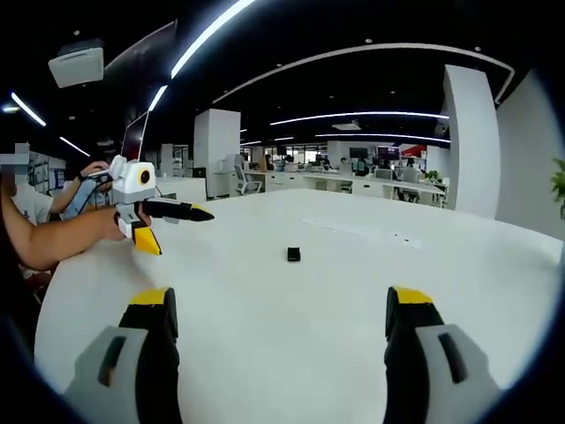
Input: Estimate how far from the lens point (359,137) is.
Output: Looks like 467 cm.
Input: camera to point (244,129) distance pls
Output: Close to 528 cm.
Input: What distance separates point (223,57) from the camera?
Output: The depth is 214 cm.
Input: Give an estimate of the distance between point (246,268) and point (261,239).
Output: It comes to 11 cm.
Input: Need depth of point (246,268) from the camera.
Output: 25 cm, roughly.
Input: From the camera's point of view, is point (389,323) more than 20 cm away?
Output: No
